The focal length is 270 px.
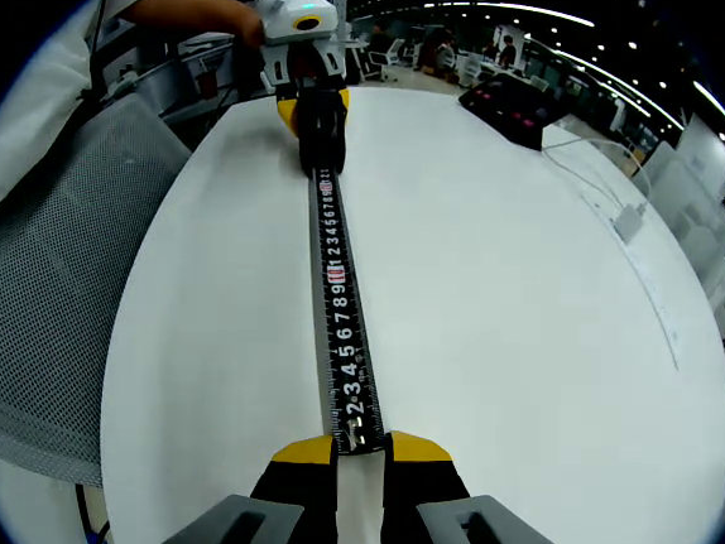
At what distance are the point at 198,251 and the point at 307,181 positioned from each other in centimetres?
12.4

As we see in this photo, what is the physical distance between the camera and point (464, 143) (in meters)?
0.308

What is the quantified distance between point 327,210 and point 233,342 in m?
0.123

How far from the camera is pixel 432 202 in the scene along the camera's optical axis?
22.1 centimetres

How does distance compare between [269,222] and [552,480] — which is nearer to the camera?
[552,480]

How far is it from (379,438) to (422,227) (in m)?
0.152

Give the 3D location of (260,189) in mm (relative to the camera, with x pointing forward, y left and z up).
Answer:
(243, 99, 83)

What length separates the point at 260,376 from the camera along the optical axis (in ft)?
0.431

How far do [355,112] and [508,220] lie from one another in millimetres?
303

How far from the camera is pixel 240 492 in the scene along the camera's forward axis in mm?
91

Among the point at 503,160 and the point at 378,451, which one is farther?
the point at 503,160

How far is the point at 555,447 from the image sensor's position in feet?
0.344

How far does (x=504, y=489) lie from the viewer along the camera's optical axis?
0.094 meters

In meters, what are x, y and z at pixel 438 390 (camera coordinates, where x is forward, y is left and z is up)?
(0.130, -0.042, -0.064)

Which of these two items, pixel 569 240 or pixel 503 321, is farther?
pixel 569 240

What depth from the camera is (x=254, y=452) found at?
106 mm

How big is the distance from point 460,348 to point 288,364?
99mm

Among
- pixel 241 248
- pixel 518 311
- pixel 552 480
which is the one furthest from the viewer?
pixel 241 248

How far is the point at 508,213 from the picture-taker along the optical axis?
22.2 cm

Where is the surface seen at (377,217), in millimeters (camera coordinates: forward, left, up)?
(208, -11, 43)

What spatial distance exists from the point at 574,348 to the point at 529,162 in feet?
0.895

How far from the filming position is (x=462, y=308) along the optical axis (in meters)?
0.161

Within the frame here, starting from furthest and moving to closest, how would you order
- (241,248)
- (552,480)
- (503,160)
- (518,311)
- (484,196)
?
(503,160)
(484,196)
(241,248)
(518,311)
(552,480)
